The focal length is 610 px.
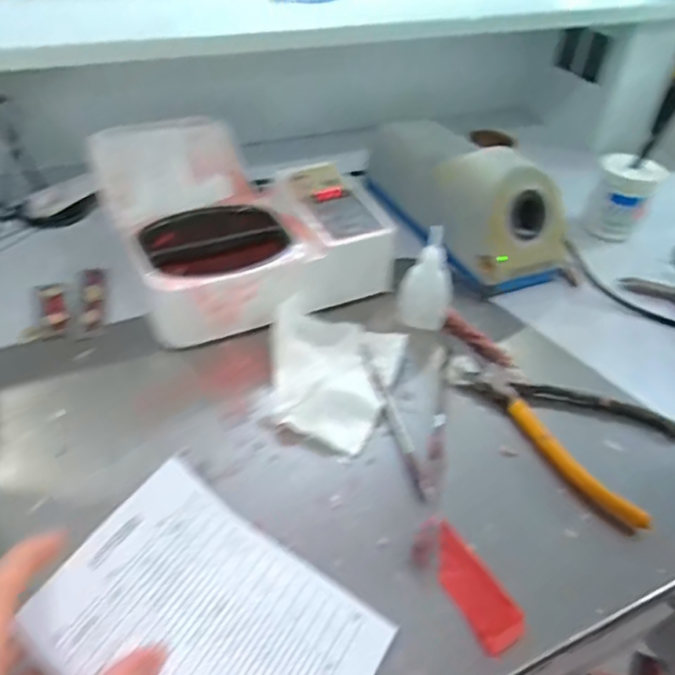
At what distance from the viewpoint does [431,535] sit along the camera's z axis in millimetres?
337

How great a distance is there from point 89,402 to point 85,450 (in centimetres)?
4.2

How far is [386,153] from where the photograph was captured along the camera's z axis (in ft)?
2.010

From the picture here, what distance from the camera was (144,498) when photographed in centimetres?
30.3

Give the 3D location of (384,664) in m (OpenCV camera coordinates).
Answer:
(0.022, 0.154, 0.288)

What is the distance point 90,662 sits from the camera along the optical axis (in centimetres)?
25.8

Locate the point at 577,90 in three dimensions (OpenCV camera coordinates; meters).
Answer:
(0.303, -0.312, 0.777)

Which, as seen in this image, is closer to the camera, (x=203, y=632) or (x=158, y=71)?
(x=203, y=632)

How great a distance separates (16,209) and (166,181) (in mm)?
144

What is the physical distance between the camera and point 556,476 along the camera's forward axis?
38.1cm

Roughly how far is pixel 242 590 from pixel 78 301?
0.902 ft

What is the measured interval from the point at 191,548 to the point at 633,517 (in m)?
0.248

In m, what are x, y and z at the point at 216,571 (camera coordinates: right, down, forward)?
(-0.059, 0.115, 0.301)

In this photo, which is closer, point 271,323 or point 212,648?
point 212,648

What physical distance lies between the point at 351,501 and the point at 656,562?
0.172 metres

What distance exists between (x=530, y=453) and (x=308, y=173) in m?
0.284

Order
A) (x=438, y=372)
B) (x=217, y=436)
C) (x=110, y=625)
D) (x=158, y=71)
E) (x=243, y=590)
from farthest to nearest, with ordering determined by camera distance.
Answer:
(x=158, y=71) → (x=438, y=372) → (x=217, y=436) → (x=243, y=590) → (x=110, y=625)

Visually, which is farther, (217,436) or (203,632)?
(217,436)

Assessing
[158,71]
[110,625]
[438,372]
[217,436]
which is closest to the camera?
[110,625]

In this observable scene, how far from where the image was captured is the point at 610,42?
76.5cm

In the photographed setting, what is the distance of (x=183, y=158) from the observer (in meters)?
0.549

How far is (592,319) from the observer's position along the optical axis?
51.2cm

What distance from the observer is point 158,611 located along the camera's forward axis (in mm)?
283
